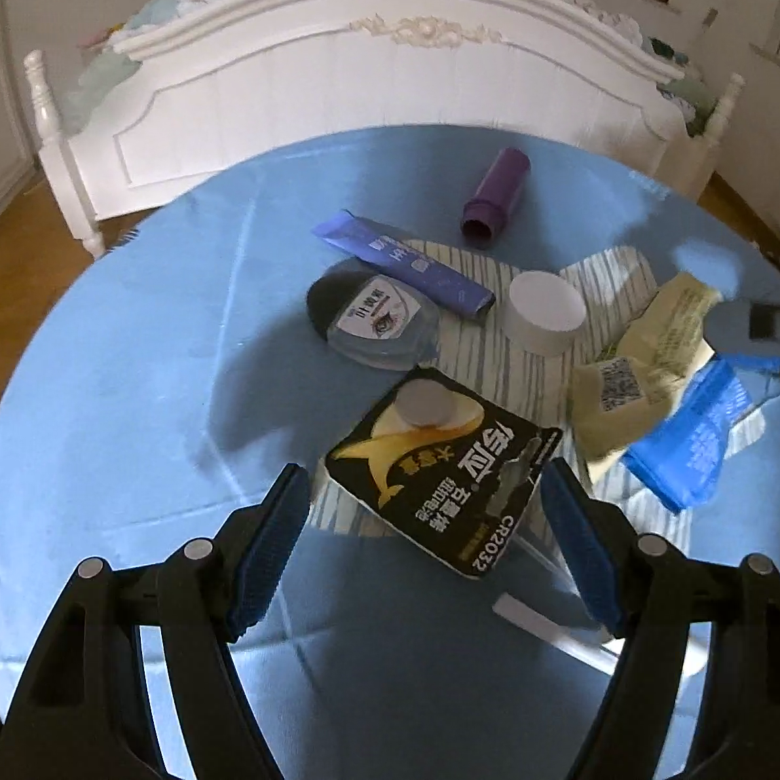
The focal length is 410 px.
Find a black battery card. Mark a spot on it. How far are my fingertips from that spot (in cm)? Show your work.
Where the fingertips would meet: pixel (424, 470), depth ~ 13.1 cm
Black battery card: pixel (444, 475), depth ~ 12.8 cm
Forward = object depth - fingertip depth = 12.8 - 13.1 = -0.3 cm
Right of the fingertips ~ 0.7 cm
Down from the fingertips ~ 0.1 cm
Distance = sqrt(forward**2 + right**2 + down**2) = sqrt((-0.3)**2 + 0.7**2 + 0.1**2) = 0.8 cm
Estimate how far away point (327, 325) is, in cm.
15.4
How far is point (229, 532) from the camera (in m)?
0.077
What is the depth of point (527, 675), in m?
0.096
